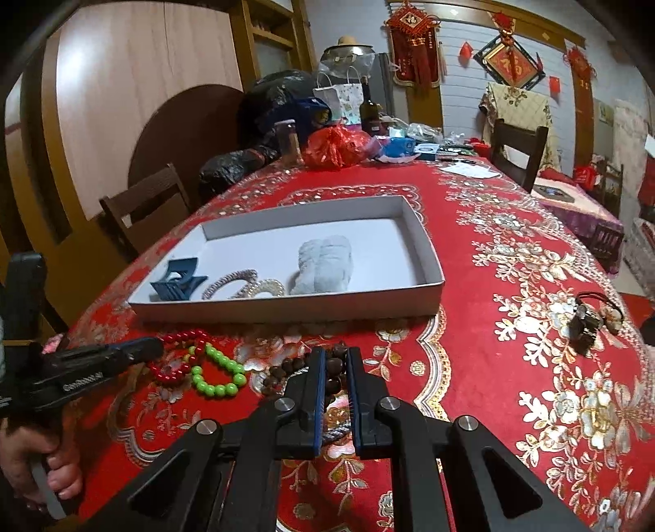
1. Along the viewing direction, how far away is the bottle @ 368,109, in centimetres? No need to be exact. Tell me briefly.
Looks like 79 cm.
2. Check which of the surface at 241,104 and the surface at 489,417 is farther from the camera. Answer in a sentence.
The farther one is the surface at 241,104.
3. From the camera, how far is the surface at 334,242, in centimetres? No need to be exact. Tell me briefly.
Looks like 23 cm.
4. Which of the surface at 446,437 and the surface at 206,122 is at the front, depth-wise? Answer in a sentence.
Pretty sure it's the surface at 446,437.
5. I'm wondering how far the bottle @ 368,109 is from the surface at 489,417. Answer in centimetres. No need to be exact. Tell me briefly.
Just about 103 cm.
